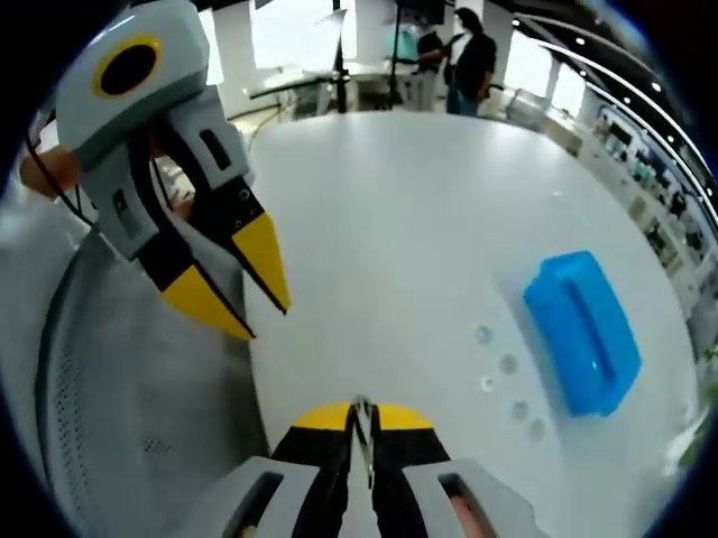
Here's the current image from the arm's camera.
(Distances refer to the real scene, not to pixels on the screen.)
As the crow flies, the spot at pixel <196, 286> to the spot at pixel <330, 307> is 138 millimetres.
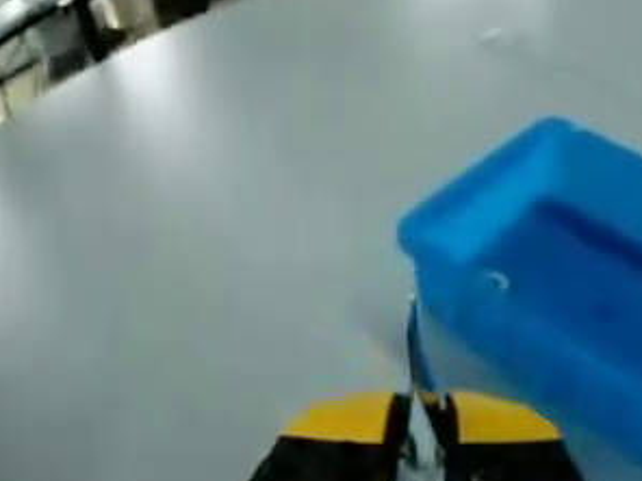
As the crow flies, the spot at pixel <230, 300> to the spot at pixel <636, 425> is 208 millimetres.
